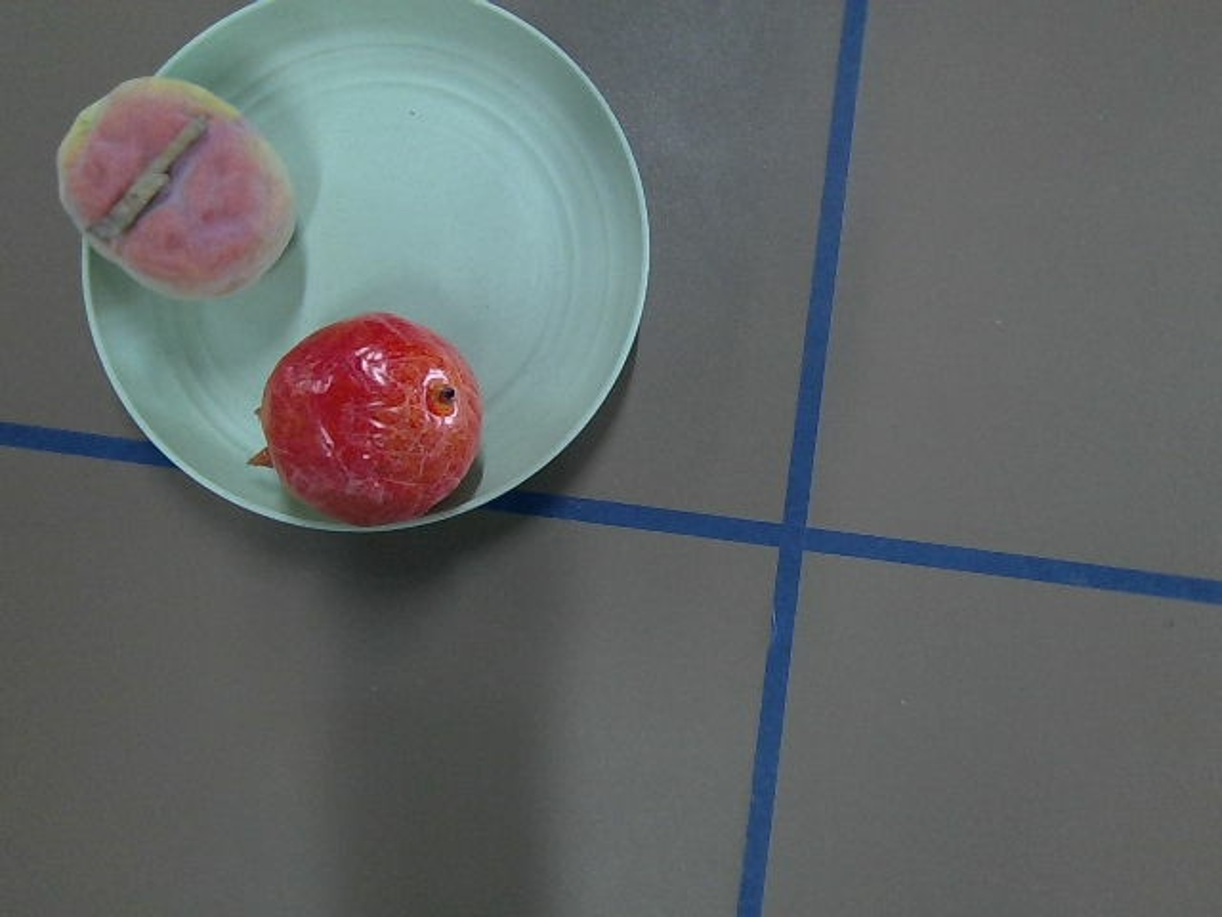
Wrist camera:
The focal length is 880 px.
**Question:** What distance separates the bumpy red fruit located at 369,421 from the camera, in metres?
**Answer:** About 0.307 m.

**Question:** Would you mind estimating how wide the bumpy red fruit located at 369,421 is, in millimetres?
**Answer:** About 78 mm.

